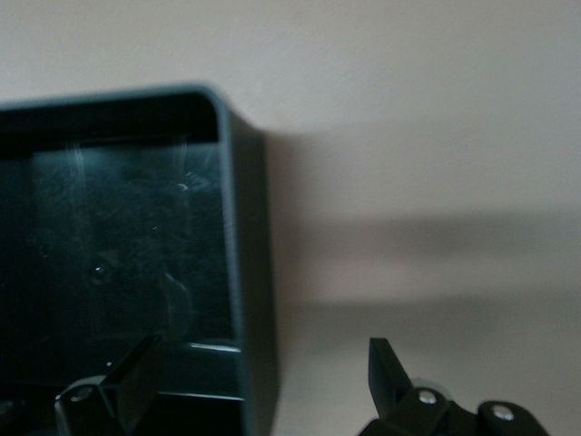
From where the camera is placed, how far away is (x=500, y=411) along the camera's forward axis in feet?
0.314

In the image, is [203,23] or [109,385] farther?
[203,23]

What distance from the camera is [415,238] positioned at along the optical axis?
0.255 metres

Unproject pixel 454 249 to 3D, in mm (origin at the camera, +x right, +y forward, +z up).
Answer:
(116, 251, -21)

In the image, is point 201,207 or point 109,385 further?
point 201,207

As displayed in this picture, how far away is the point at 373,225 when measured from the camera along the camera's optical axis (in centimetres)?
25.9

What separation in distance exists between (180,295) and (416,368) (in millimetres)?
196

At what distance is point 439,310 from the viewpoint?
0.849ft

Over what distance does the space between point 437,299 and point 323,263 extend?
8.7 cm

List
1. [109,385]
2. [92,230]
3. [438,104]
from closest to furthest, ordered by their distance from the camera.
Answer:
[109,385] < [438,104] < [92,230]

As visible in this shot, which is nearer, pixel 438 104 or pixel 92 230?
pixel 438 104

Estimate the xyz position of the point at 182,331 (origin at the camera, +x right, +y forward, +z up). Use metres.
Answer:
(-0.093, 0.295, -0.095)

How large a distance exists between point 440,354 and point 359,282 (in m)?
0.082

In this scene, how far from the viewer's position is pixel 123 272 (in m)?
0.297

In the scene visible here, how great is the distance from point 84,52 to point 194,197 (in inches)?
5.90

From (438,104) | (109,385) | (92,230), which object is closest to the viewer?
(109,385)

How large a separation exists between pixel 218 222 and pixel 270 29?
148 mm

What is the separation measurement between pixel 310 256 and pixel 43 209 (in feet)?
0.774

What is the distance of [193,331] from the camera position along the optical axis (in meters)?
0.294

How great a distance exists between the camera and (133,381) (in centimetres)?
12.2

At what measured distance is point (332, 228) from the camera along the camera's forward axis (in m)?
0.265

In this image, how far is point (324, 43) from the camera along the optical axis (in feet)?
0.814

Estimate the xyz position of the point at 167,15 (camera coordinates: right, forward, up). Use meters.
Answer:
(-0.096, 0.266, 0.155)
